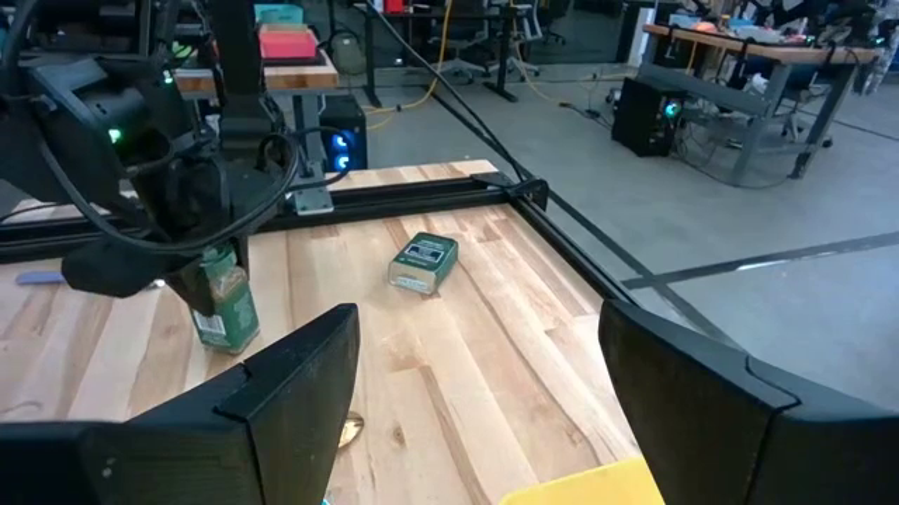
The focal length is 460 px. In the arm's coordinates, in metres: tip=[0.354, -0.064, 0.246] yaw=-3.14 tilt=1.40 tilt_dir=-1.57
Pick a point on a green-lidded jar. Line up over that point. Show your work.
Green-lidded jar: pixel (229, 328)
Going straight down, the gripper lands: below the image
Error right in the image ≈ -0.213 m
Error up in the image ≈ 0.241 m
Image right, in the arm's axes = (cos(yaw), sin(yaw)) = (cos(-3.14), sin(-3.14)) = (-1.000, -0.002)
Image up, in the arm's axes = (-sin(yaw), cos(yaw)) = (0.002, -1.000)
Move = error right × image right + error up × image up = -0.213 × (-1.000, -0.002) + 0.241 × (0.002, -1.000) = (0.213, -0.241) m
Target = tip + move = (0.354, -0.064) + (0.213, -0.241) = (0.567, -0.305) m
Length of the move = √(0.213² + (-0.241)²) = 0.322 m
Lined up before moving (within 0.02 m)? 0.322 ≥ 0.02, so no
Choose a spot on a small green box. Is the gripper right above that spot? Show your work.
Small green box: pixel (423, 264)
Going straight down, the gripper lands: below the image
Error right in the image ≈ -0.039 m
Error up in the image ≈ 0.367 m
Image right, in the arm's axes = (cos(yaw), sin(yaw)) = (cos(-3.14), sin(-3.14)) = (-1.000, -0.002)
Image up, in the arm's axes = (-sin(yaw), cos(yaw)) = (0.002, -1.000)
Move = error right × image right + error up × image up = -0.039 × (-1.000, -0.002) + 0.367 × (0.002, -1.000) = (0.040, -0.367) m
Target = tip + move = (0.354, -0.064) + (0.040, -0.367) = (0.394, -0.431) m
Length of the move = √(0.040² + (-0.367)²) = 0.369 m
Lined up (within 0.02 m)? 0.369 ≥ 0.02, so no
